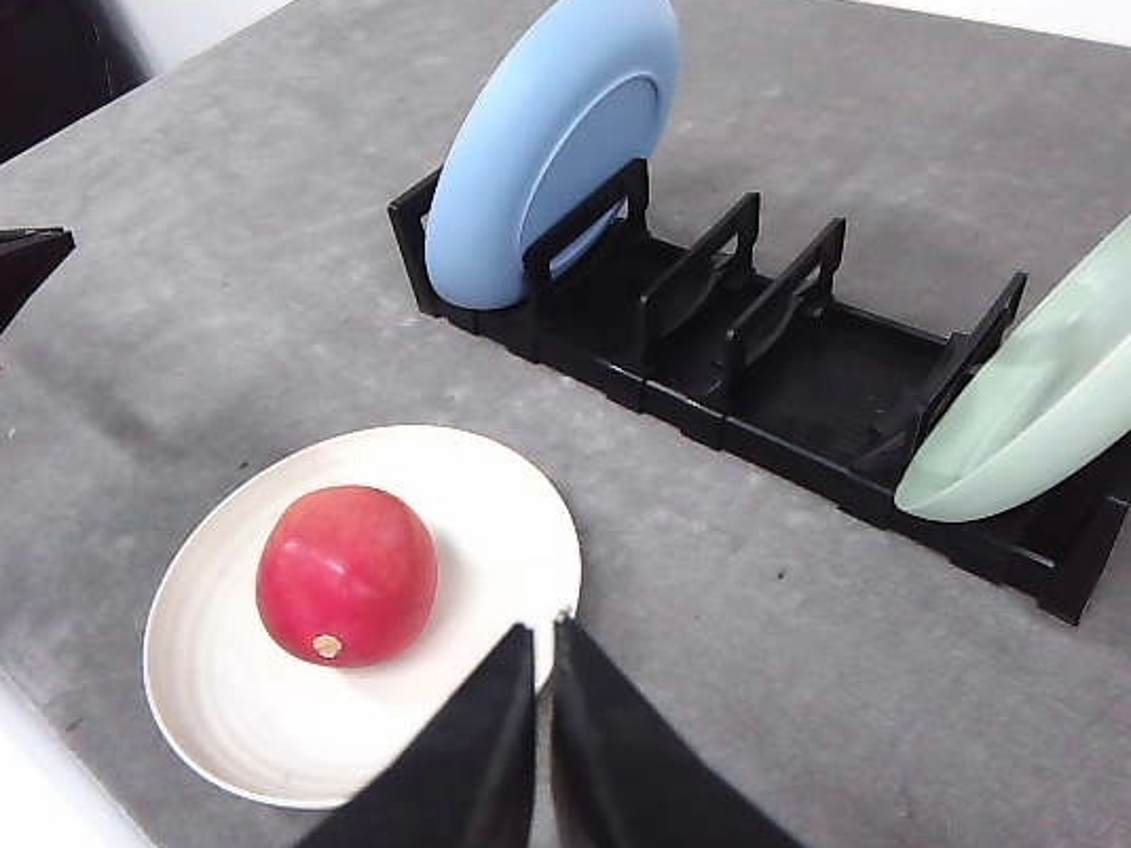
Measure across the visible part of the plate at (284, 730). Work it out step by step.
Physical span ~ 20.4 cm
Opposite edges: (156, 722), (554, 489)
Span in the image = sqrt((554 - 156)**2 + (722 - 489)**2) = 461 px
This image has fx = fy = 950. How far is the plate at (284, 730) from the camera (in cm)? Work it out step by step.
Distance from the camera = focal length * physical span / span in the image = 950 * 20.4 / 461 = 42.0 cm
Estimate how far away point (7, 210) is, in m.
0.78
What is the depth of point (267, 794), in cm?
38.2
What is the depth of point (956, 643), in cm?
40.3
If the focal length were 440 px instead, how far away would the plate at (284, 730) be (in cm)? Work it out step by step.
Distance from the camera = focal length * physical span / span in the image = 440 * 20.4 / 461 = 19.5 cm
